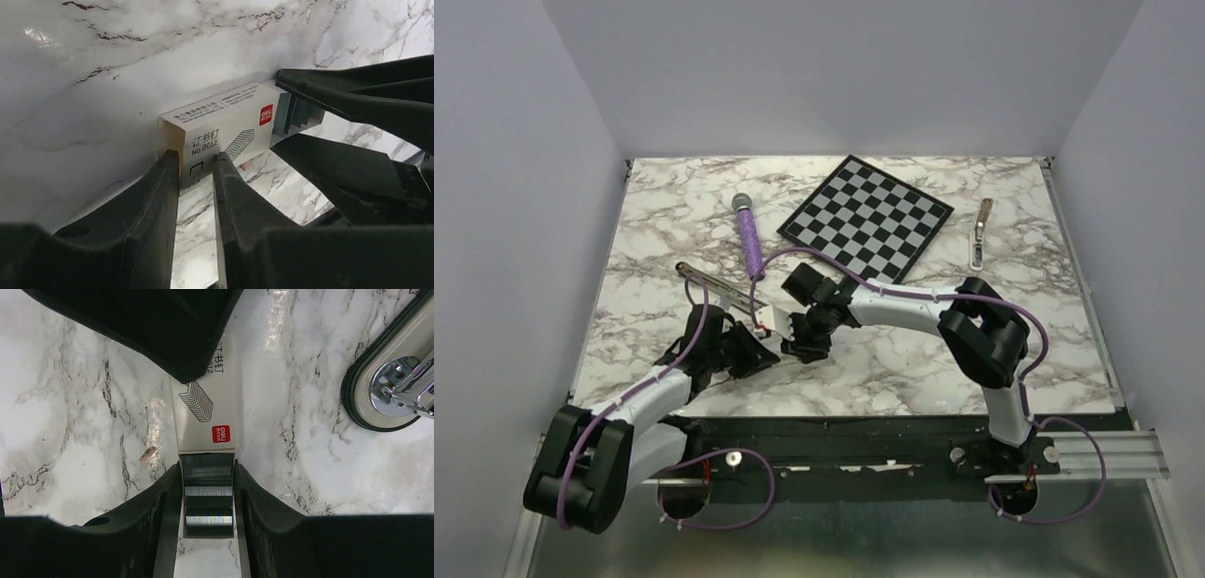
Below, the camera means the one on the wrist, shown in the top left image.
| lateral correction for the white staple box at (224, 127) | Right. |
